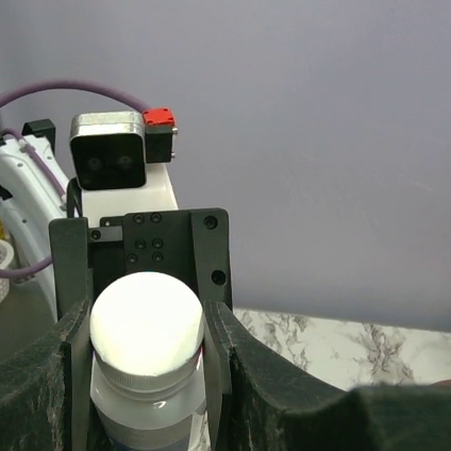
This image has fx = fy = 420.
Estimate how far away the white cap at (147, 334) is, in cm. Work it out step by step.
True size: about 4.0 cm
Edges: (147, 272), (147, 390)
Size in the image = 390 - 272 = 118 px
Distance = focal length * true size / size in the image = 420 * 4.0 / 118 = 14.2 cm
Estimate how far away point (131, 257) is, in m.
0.243
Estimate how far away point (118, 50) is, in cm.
59.3
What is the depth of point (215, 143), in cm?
63.7
